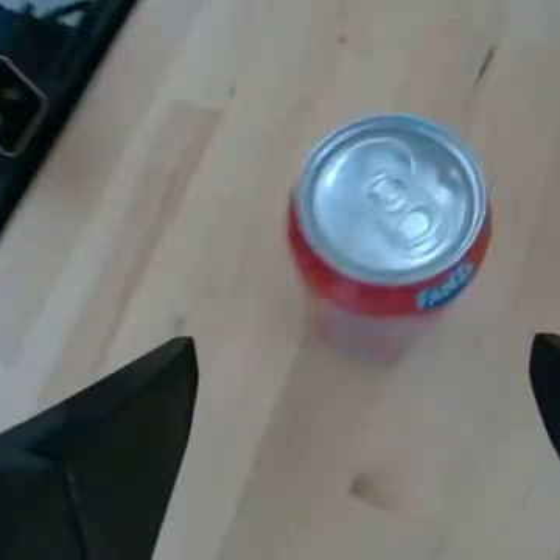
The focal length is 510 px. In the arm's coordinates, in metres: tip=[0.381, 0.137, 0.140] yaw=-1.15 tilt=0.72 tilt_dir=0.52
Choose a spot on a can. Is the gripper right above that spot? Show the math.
Can: at (389, 217)
Going straight down, the gripper lands at: (359, 420)
Offset right in the picture ≈ 0.010 m
Offset up in the picture ≈ 0.047 m
Picture right, in the arm's axes = (cos(yaw), sin(yaw)) = (cos(-1.15), sin(-1.15)) = (0.408, -0.913)
Picture up, in the arm's axes = (-sin(yaw), cos(yaw)) = (0.913, 0.408)
Move = offset right * picture right + offset up * picture up = 0.010 * (0.408, -0.913) + 0.047 * (0.913, 0.408) = (0.047, 0.010) m
Goal = tip + move = (0.381, 0.137) + (0.047, 0.010) = (0.428, 0.147) m
Length of the move = sqrt(0.047^2 + 0.010^2) = 0.048 m
Lined up (within 0.02 m)? 0.048 >= 0.02, so no
